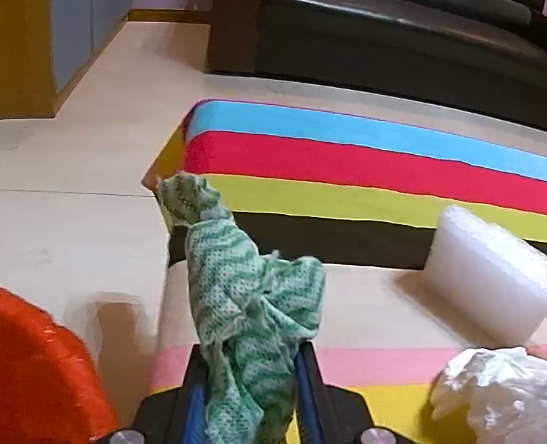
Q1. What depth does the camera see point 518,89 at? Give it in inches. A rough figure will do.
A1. 68 in

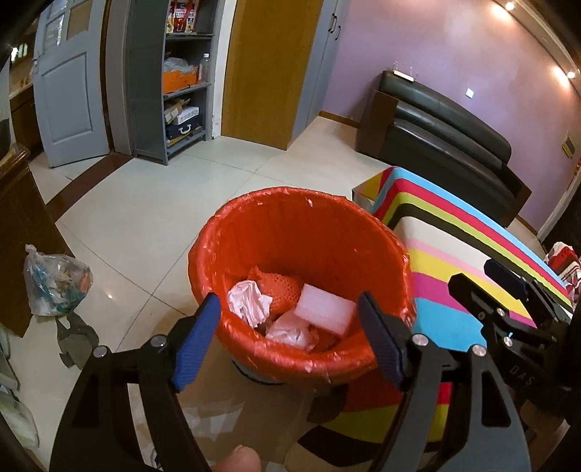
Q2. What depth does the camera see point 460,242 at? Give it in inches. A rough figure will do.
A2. 14 in

